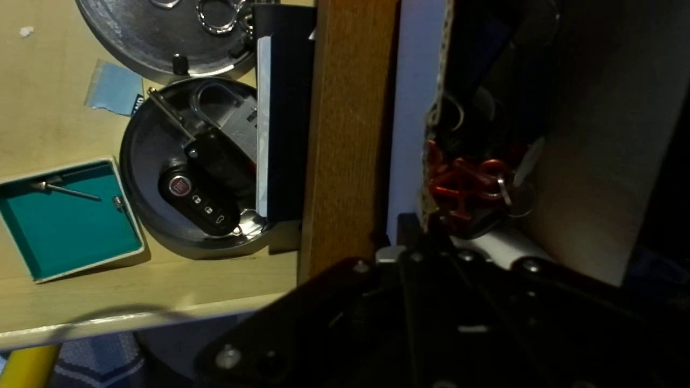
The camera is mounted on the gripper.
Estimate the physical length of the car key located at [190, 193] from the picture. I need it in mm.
67 mm
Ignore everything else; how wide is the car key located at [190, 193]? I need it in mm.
32 mm
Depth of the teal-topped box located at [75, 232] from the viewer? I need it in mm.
274 mm
